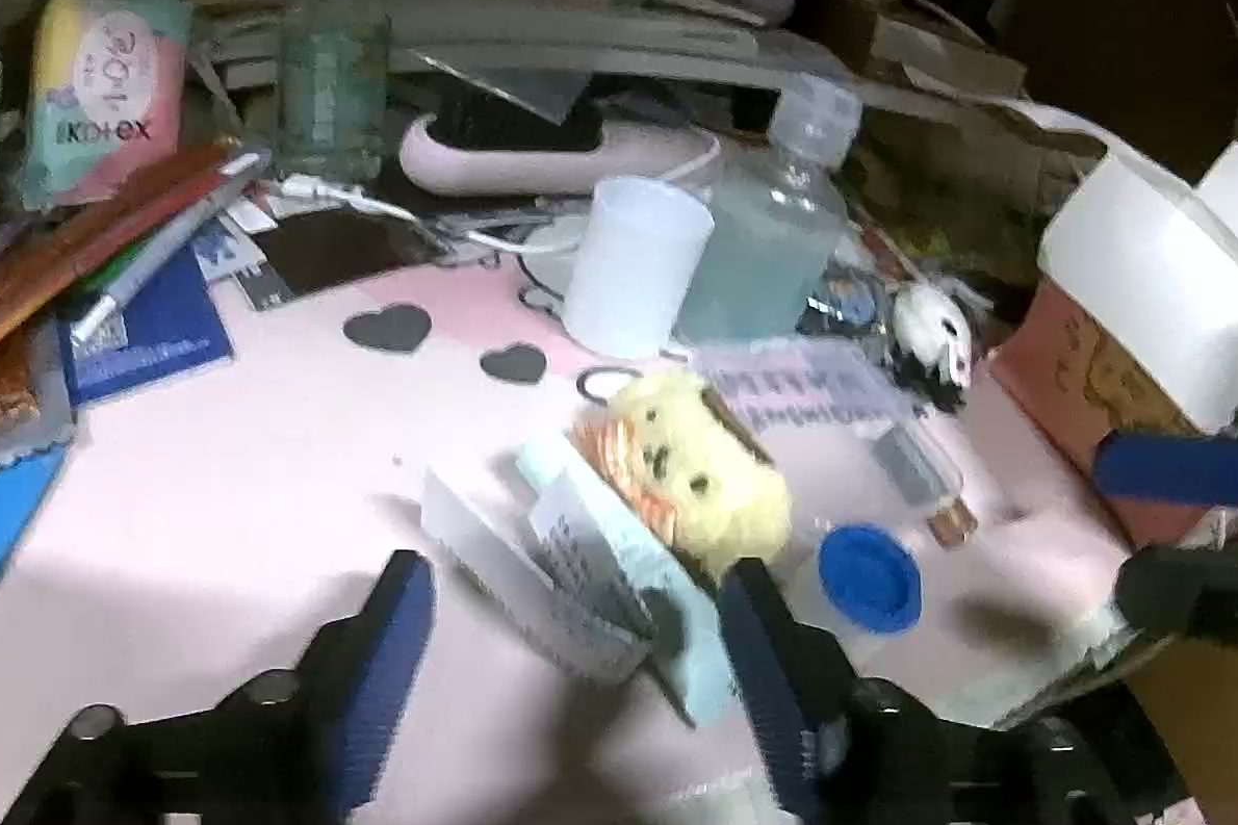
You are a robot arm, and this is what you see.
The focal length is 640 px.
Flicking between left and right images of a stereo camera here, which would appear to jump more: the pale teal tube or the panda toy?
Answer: the pale teal tube
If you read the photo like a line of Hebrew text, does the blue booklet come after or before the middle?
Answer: after
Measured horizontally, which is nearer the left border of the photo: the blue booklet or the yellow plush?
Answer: the blue booklet
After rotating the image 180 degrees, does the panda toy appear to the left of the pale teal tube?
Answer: yes
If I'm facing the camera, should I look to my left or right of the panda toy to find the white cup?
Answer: right
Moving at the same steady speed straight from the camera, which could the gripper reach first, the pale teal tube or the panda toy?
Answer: the pale teal tube
